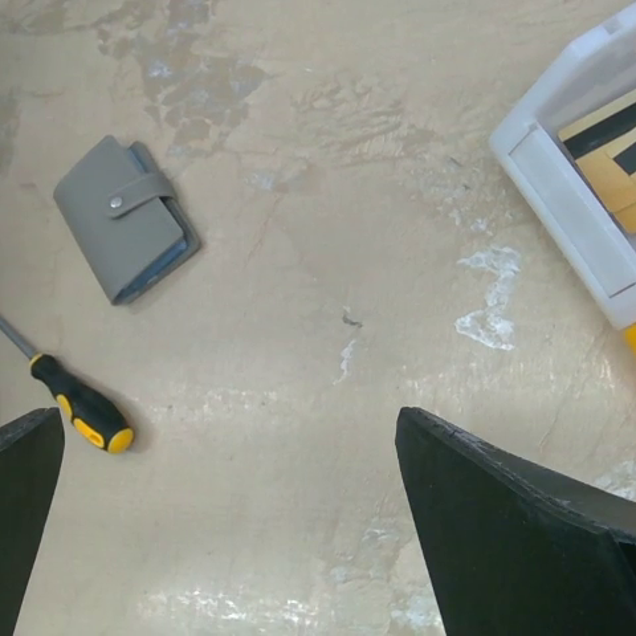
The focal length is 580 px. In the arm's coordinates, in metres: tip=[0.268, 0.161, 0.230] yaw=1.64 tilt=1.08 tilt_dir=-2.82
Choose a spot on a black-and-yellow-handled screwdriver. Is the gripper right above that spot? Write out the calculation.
Black-and-yellow-handled screwdriver: at (96, 418)
Where the gripper would land: (383, 439)
Error right in the image ≈ -0.184 m
Error up in the image ≈ 0.015 m
Image right, in the arm's axes = (cos(yaw), sin(yaw)) = (cos(1.64), sin(1.64)) = (-0.069, 0.998)
Image up, in the arm's axes = (-sin(yaw), cos(yaw)) = (-0.998, -0.069)
Move = error right * image right + error up * image up = -0.184 * (-0.069, 0.998) + 0.015 * (-0.998, -0.069) = (-0.002, -0.185) m
New position = tip + move = (0.268, 0.161) + (-0.002, -0.185) = (0.266, -0.024) m
Length of the move = sqrt((-0.002)^2 + (-0.185)^2) = 0.185 m
Lined up (within 0.02 m)? 0.185 >= 0.02, so no
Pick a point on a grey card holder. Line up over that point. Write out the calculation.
Grey card holder: at (115, 195)
Where the gripper would land: (383, 439)
Error right in the image ≈ -0.171 m
Error up in the image ≈ 0.171 m
Image right, in the arm's axes = (cos(yaw), sin(yaw)) = (cos(1.64), sin(1.64)) = (-0.069, 0.998)
Image up, in the arm's axes = (-sin(yaw), cos(yaw)) = (-0.998, -0.069)
Move = error right * image right + error up * image up = -0.171 * (-0.069, 0.998) + 0.171 * (-0.998, -0.069) = (-0.159, -0.182) m
New position = tip + move = (0.268, 0.161) + (-0.159, -0.182) = (0.109, -0.021) m
Length of the move = sqrt((-0.159)^2 + (-0.182)^2) = 0.242 m
Lined up already (within 0.02 m)? 0.242 >= 0.02, so no
